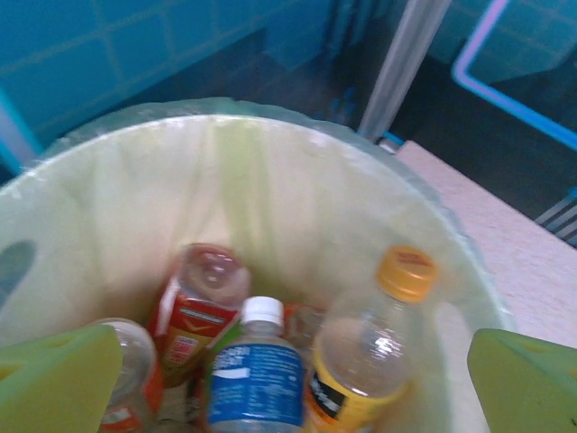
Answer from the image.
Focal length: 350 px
Q1. If someone named the wrong side of the blue-label bottle at <257, 383> for the orange-cap bottle at <365, 352> from the camera's view, which side would a correction say: right or left?
A1. right

Q2. For a loop over y counting down from height-1 in top-left-origin pixel coordinates, which is reached first, the red-label bottle at <194, 311> or the blue-label bottle at <257, 383>?
A2. the blue-label bottle

Q3. Would a rule saying the gripper must be to the left of the red-label bottle at <194, 311>, in the camera's view, be satisfied?
A3. no

Q4. Cutting away the image from the top down, is the blue-label bottle at <257, 383> gone before the red-label bottle at <194, 311>?
A4. no

Q5. If paper is unrolled rightward across the image from beyond both, which of the orange-cap bottle at <365, 352> or the blue-label bottle at <257, 383> vanishes under it second?
A5. the orange-cap bottle

